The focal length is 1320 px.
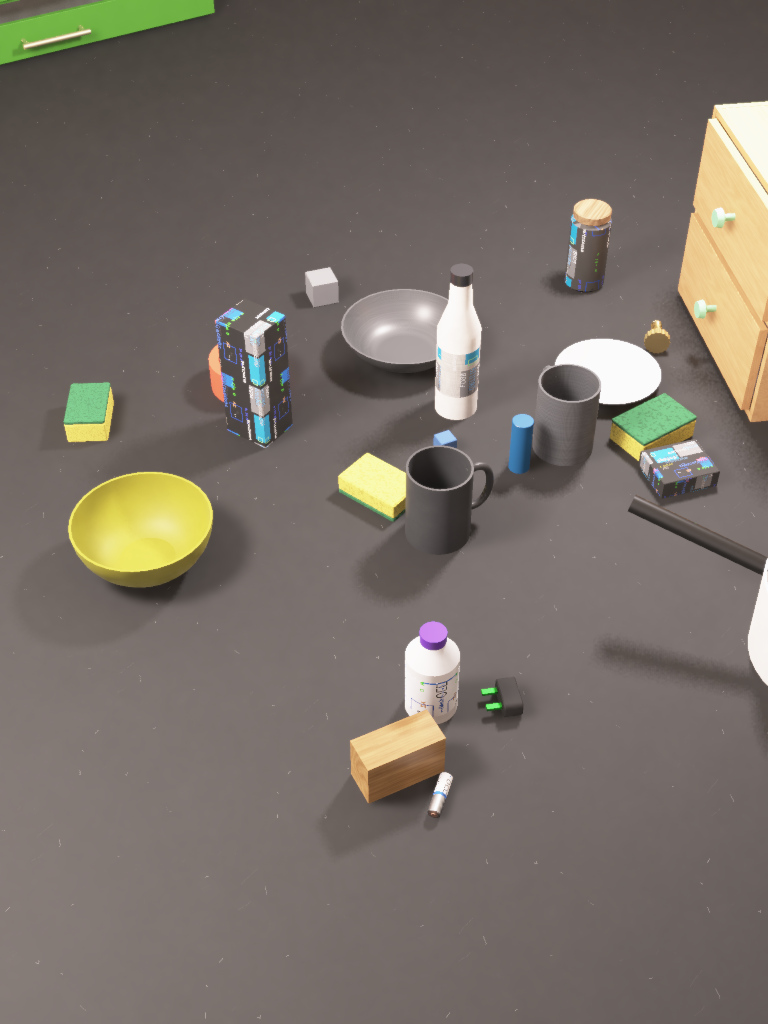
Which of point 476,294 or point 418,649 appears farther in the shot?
point 476,294

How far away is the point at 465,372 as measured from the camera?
181.7cm

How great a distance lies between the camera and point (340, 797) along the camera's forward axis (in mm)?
1420

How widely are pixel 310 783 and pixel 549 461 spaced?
603 millimetres

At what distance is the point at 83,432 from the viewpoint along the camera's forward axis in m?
1.829

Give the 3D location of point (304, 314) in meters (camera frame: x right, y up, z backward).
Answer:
(-0.124, 0.308, -2.060)

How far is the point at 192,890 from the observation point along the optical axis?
1.341 meters

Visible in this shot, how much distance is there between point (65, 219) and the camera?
2.262 meters

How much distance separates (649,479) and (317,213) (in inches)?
32.71

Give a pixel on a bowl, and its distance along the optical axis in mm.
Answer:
[141, 528], 1706 mm

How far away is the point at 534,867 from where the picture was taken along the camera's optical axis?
135.8 cm

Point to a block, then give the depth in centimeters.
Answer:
(397,756), 138.5 centimeters

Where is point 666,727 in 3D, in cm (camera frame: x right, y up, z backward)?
(31.8, -24.2, -148.6)

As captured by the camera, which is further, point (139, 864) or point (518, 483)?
point (518, 483)

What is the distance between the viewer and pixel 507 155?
2.415 metres

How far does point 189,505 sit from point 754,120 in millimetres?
954

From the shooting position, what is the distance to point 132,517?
1.706 metres

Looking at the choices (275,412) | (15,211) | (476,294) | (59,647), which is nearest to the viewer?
(59,647)

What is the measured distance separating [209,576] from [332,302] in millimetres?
604
